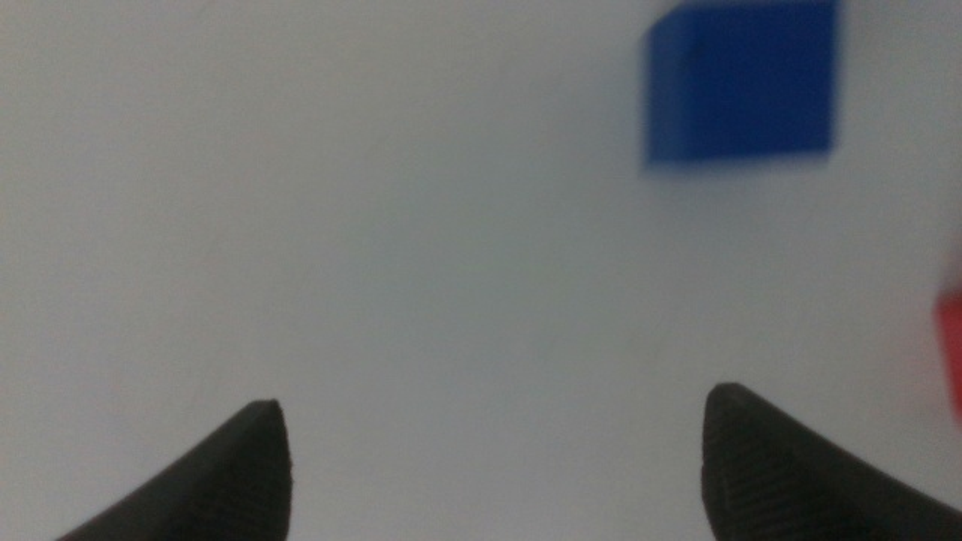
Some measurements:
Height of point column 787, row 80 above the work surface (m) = 0.053
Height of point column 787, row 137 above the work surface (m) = 0.053
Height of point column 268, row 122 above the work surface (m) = 0.000
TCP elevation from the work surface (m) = 0.161
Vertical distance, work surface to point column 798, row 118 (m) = 0.053
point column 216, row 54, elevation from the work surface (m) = 0.000
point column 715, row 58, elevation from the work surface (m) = 0.053
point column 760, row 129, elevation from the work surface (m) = 0.053
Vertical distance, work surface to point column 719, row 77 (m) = 0.053
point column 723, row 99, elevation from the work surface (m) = 0.053
